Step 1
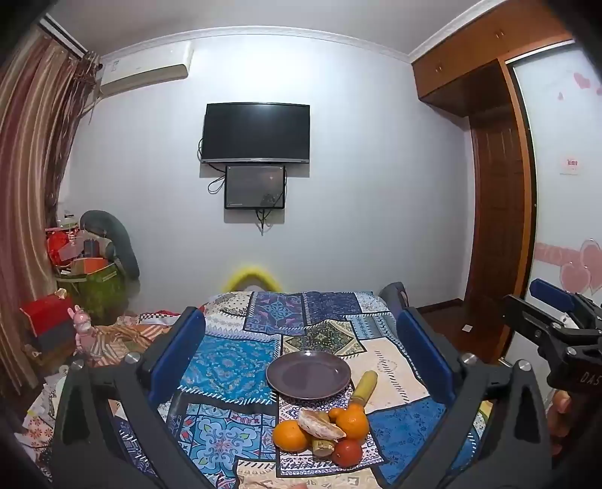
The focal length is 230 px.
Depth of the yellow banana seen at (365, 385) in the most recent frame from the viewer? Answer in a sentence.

It's 0.40 meters away.

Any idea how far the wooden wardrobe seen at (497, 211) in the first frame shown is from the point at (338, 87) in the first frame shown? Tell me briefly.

Just about 1.73 meters.

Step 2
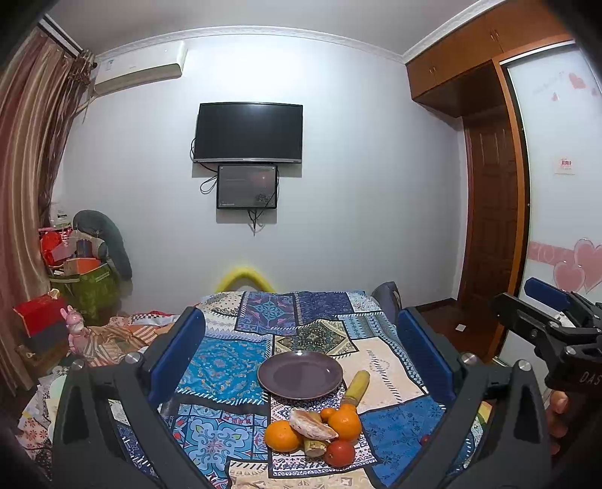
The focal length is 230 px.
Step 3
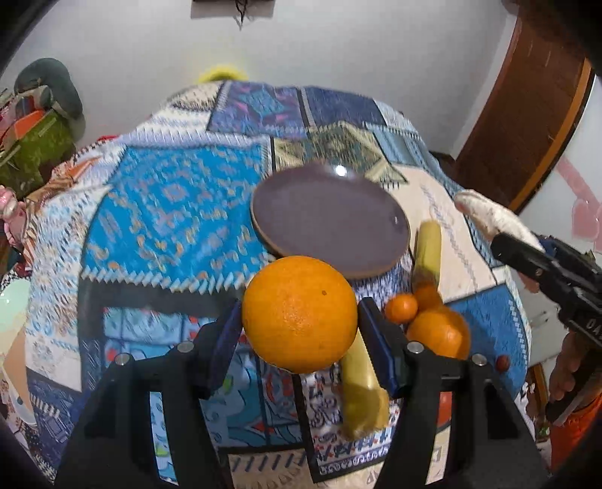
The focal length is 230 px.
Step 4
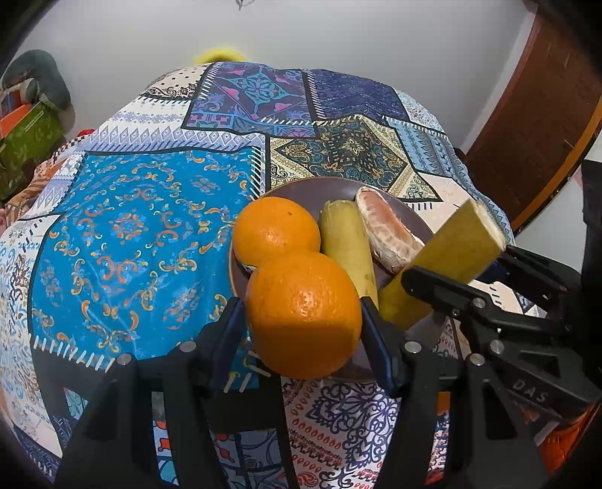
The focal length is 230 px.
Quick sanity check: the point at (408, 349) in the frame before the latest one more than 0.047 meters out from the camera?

yes

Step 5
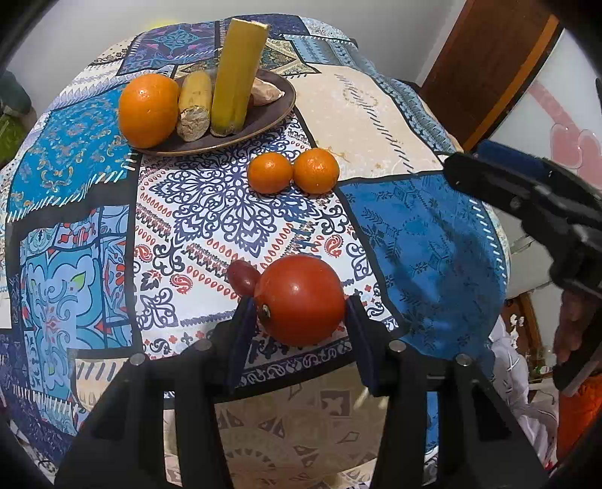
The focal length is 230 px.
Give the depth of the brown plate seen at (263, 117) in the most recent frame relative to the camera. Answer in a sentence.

I'd estimate 0.20 meters.

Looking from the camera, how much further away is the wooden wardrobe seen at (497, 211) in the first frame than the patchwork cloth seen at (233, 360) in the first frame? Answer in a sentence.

My estimate is 1.02 meters.

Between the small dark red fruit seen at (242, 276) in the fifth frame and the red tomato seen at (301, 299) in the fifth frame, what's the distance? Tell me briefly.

Best guess: 0.05 meters.

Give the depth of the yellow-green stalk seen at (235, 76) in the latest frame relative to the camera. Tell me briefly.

Around 0.14 meters.

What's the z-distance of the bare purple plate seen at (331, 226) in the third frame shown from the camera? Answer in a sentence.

It's 0.27 meters away.

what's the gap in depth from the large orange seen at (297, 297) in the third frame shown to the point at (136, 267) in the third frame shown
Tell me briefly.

Something like 0.08 meters.

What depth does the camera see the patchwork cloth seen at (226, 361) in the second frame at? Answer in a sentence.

It's roughly 0.50 meters from the lens.

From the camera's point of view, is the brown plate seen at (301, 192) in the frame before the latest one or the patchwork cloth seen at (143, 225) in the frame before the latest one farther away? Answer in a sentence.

The farther one is the brown plate.

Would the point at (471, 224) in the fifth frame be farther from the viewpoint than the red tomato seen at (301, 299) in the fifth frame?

yes

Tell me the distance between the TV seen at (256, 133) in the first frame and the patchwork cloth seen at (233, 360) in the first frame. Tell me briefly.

Roughly 1.33 meters in a straight line.

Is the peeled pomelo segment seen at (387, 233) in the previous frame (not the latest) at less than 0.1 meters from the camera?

no

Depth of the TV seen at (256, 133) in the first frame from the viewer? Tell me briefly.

Roughly 1.37 meters.

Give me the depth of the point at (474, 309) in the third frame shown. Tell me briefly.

Roughly 0.23 meters from the viewpoint.

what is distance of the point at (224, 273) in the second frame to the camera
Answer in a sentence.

That's 1.52 meters.

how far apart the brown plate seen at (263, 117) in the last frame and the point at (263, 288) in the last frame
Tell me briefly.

Roughly 0.17 meters in a straight line.

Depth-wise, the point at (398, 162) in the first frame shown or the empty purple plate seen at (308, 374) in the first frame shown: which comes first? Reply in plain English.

The empty purple plate seen at (308, 374) in the first frame shown, by the look of it.

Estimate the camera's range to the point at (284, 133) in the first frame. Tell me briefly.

1.41 meters.

